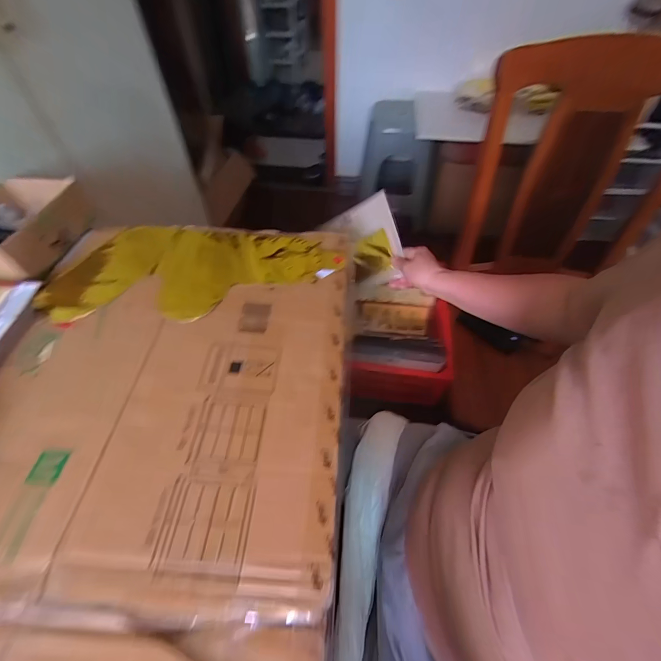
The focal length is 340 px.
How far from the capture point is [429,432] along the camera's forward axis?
0.582m

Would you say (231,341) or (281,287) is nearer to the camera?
(231,341)

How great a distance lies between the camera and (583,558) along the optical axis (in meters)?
0.179

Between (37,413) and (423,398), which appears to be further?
(423,398)

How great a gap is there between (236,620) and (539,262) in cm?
101.8

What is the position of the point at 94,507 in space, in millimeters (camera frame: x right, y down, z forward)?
(-227, 170, 322)

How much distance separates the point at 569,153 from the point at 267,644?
1.019 meters

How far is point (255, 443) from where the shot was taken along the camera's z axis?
36.5 cm

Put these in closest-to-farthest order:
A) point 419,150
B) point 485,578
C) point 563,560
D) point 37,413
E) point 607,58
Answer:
point 563,560 < point 485,578 < point 37,413 < point 607,58 < point 419,150

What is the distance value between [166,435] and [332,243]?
1.250 feet

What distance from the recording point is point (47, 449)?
0.356 m

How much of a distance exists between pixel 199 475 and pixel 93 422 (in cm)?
13.8

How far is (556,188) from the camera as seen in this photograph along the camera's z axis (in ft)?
2.642

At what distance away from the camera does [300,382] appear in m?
0.408

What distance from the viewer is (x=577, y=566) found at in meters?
0.179

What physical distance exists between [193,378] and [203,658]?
10.00 inches

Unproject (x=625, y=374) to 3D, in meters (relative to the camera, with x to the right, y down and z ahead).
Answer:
(0.177, 0.027, 0.201)

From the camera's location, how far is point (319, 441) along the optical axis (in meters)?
0.369

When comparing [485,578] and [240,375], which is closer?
[485,578]

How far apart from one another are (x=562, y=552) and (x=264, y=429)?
0.278m

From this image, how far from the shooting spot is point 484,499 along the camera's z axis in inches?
11.93

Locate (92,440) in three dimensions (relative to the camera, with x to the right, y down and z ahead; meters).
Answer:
(-0.256, 0.118, 0.359)

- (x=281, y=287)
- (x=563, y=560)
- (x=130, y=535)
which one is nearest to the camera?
(x=563, y=560)
